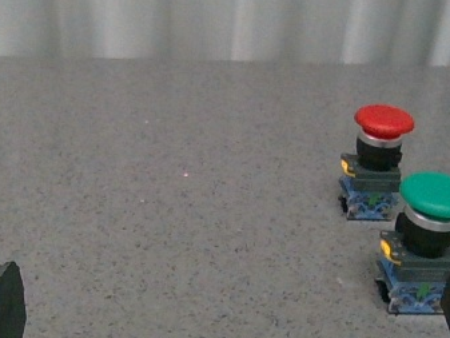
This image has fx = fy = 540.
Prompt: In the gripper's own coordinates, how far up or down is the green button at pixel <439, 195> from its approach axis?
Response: Down 8.2 cm

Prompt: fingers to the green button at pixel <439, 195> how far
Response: About 21.4 cm

